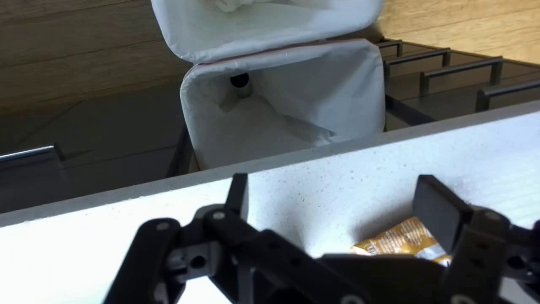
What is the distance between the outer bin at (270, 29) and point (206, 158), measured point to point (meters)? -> 0.262m
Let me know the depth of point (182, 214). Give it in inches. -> 15.5in
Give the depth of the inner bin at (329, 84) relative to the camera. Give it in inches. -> 24.2in
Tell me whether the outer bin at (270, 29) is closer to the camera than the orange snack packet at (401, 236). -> no
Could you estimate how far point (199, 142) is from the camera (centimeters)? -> 57.9cm
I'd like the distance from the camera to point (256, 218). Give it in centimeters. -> 41.5cm
